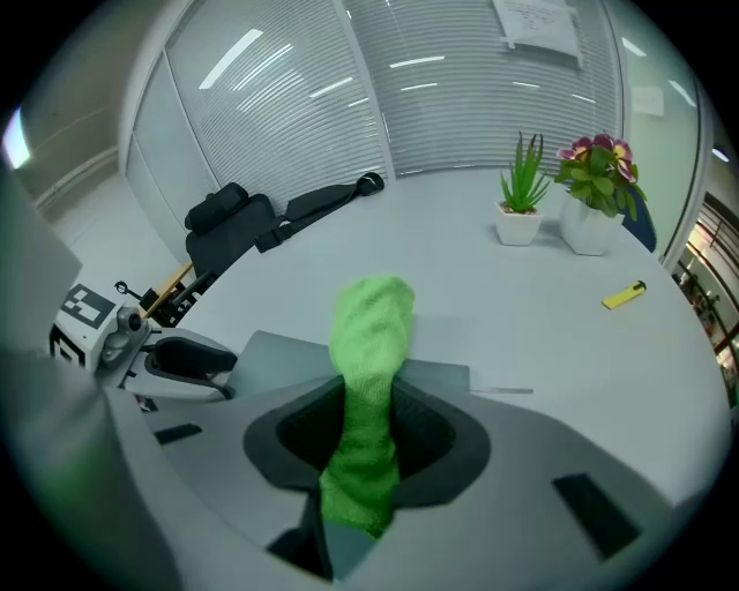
Query: Where along the depth axis is the notebook located at (277, 353), counting from the camera (mm)? Return JSON.
Result: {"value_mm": 150}
Query: What's the depth to the cloth located at (371, 336) (mm)? Return JSON.
Result: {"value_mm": 106}
Query: Find the depth of point (473, 224). I need it in mm. Return JSON.
Result: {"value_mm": 243}
Query: Report the point-to-point distance between the cloth located at (371, 336) and the notebook located at (277, 353). I need it in mm. Return JSON.
Result: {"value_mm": 104}
Query: closer to camera: point (285, 397) or point (428, 191)? Return JSON.
Result: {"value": "point (285, 397)"}
Query: Is the distance from the camera to point (297, 264) greater than the distance to point (499, 204)? Return JSON.
Result: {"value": true}
